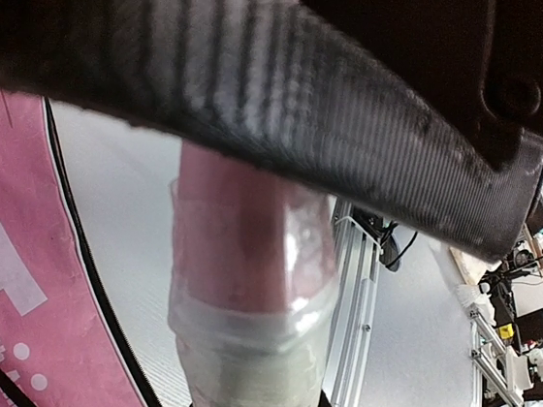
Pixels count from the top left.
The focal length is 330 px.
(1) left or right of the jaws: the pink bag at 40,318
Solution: Left
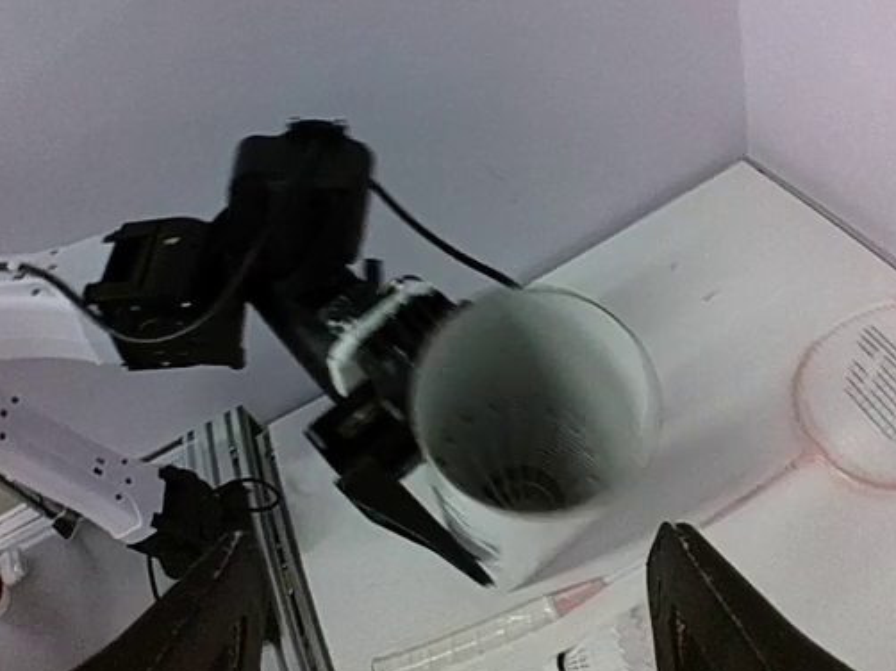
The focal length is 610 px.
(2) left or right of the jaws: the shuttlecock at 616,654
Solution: Right
